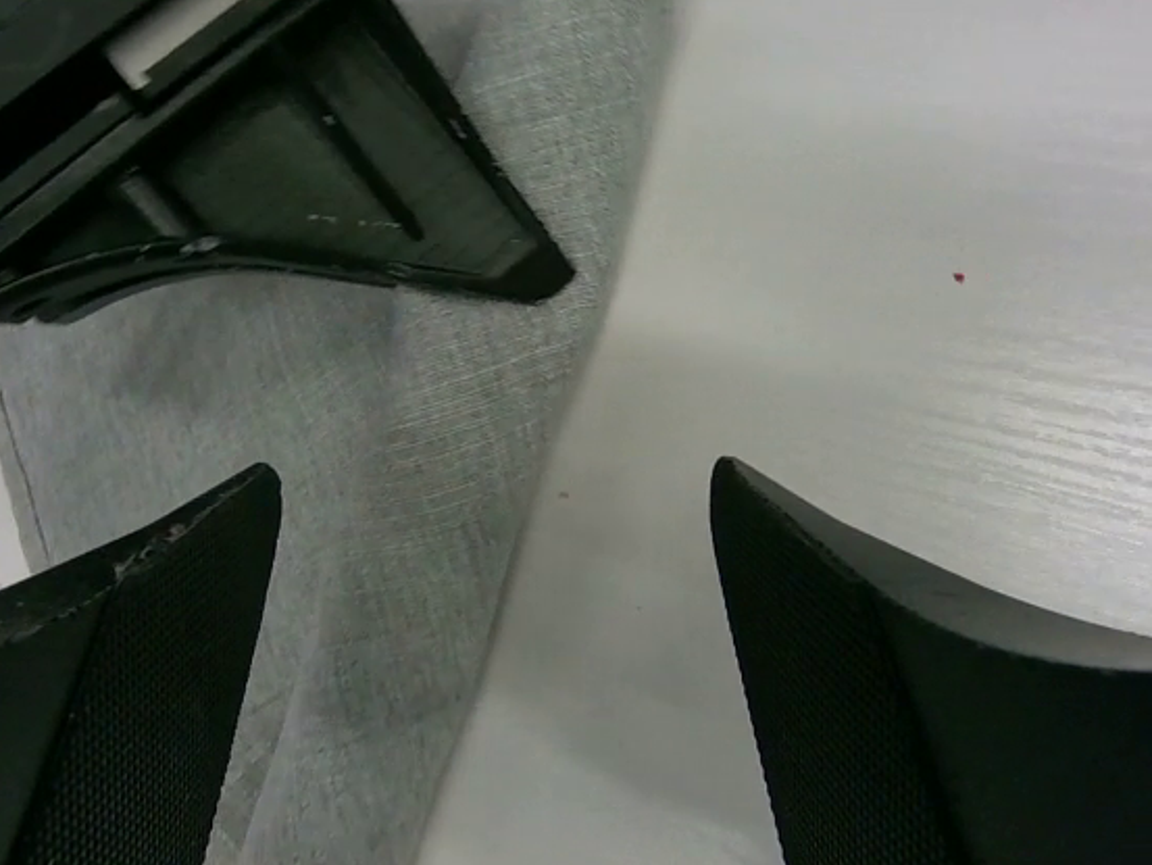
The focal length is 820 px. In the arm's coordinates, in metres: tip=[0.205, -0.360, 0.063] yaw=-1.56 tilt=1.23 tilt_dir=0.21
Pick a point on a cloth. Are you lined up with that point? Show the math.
Cloth: pixel (405, 409)
Where the gripper would land, going straight down: (591, 512)
Offset right in the image ≈ -0.033 m
Offset up in the image ≈ 0.022 m
Image right, in the arm's axes = (cos(yaw), sin(yaw)) = (cos(-1.56), sin(-1.56)) = (0.011, -1.000)
Image up, in the arm's axes = (-sin(yaw), cos(yaw)) = (1.000, 0.011)
Move = offset right * image right + offset up * image up = -0.033 * (0.011, -1.000) + 0.022 * (1.000, 0.011) = (0.022, 0.033) m
Target = tip + move = (0.205, -0.360) + (0.022, 0.033) = (0.227, -0.327) m
Distance to move = sqrt(0.022^2 + 0.033^2) = 0.040 m
Lined up (within 0.02 m)? 0.040 >= 0.02, so no
